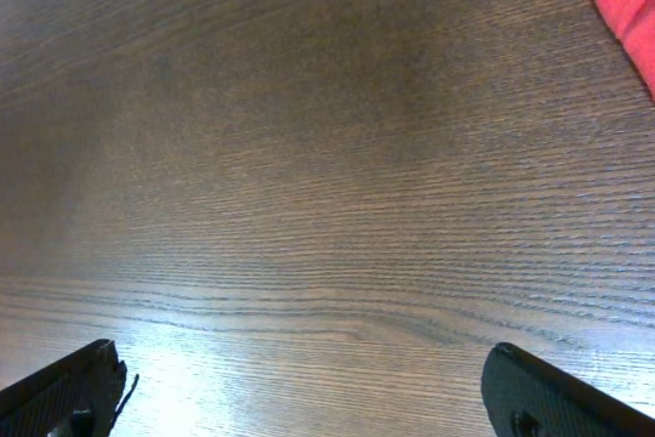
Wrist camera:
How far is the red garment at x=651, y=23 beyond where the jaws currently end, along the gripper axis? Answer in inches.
about 3.1 in

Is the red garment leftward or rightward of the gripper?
right

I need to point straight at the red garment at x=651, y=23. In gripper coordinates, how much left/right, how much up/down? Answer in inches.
4.7 in to the right; 3.0 in up

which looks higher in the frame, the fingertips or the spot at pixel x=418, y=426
the fingertips

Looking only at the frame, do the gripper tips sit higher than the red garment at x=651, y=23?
no

